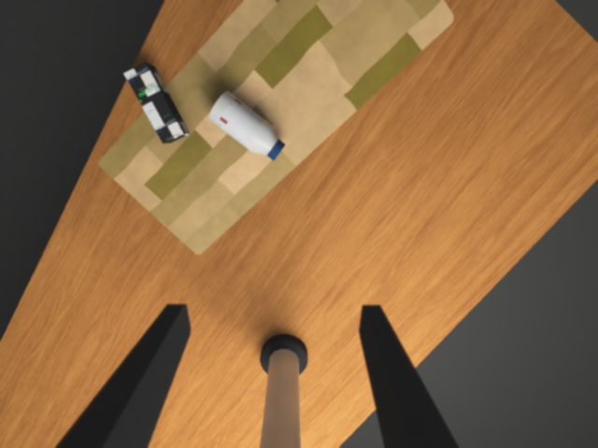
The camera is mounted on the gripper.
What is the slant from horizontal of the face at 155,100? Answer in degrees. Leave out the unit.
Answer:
0
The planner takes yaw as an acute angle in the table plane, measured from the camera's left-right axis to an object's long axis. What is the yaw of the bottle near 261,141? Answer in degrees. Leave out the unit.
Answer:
37
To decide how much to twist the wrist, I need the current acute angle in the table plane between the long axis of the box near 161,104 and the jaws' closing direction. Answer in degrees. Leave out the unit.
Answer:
65
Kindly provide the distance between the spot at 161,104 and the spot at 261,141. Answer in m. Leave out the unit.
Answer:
0.15
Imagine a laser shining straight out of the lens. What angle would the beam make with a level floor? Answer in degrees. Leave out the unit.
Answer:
73
